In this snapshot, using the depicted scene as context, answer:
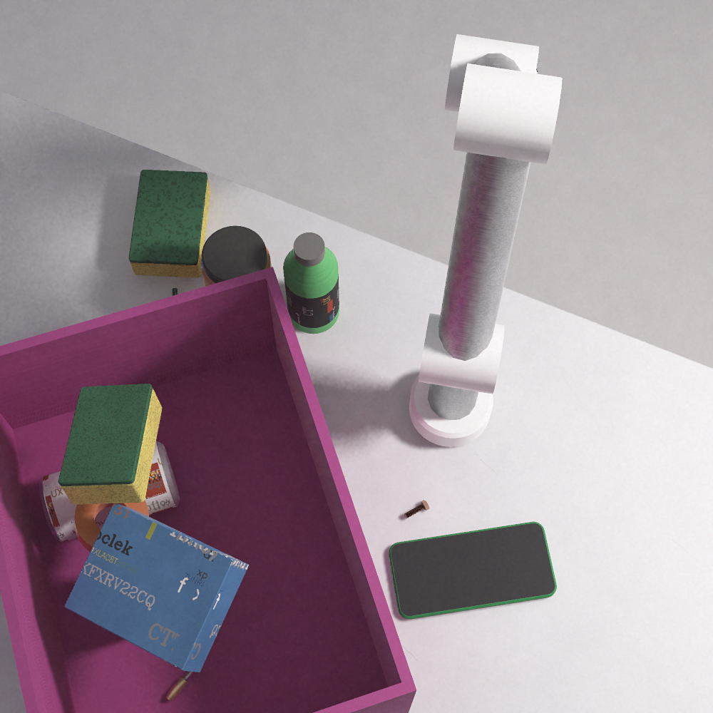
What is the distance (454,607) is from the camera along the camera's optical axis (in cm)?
114.2

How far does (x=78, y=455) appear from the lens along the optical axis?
3.391 ft

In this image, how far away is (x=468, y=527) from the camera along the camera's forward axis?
118.1 centimetres

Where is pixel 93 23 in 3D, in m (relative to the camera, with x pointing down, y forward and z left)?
(-0.640, 2.293, 0.505)

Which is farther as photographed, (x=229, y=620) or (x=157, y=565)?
(x=229, y=620)

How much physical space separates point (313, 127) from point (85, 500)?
1294 millimetres

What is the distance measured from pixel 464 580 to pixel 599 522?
149 millimetres

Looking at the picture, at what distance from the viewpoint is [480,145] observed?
0.863 m

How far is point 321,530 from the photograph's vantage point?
1176 mm

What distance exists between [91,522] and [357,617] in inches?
10.56

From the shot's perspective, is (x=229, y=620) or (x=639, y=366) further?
(x=639, y=366)

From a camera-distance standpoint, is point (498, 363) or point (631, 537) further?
point (631, 537)

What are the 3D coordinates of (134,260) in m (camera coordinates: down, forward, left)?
(-0.101, 1.257, 0.234)

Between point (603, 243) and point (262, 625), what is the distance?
3.912ft

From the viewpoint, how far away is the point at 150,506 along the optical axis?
1139mm

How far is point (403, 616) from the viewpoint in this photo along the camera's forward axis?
3.740 feet

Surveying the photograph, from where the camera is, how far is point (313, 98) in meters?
2.226
